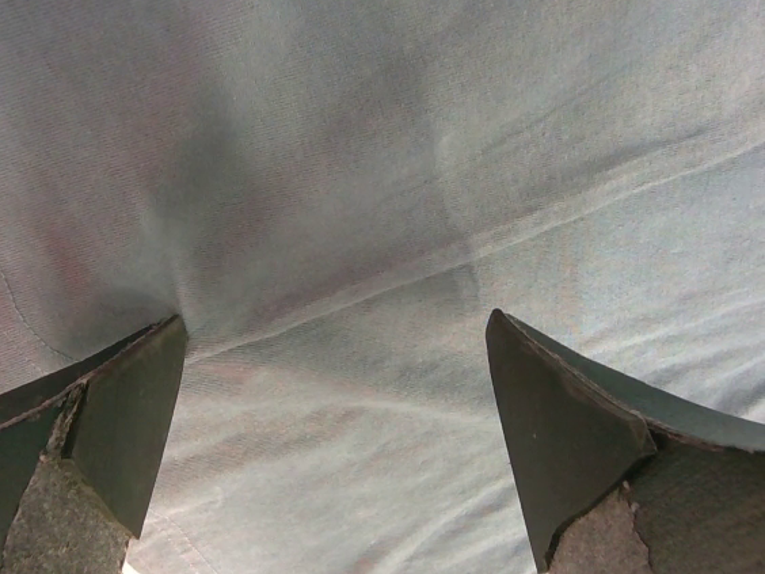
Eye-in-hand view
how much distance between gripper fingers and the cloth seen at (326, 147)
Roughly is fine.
5 centimetres
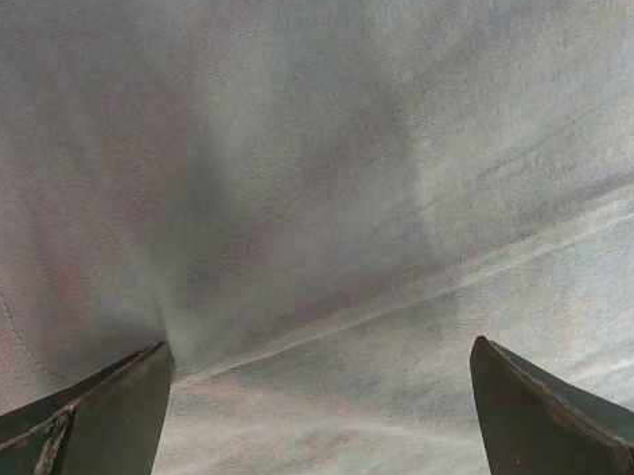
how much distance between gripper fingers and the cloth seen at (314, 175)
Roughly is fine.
5 centimetres
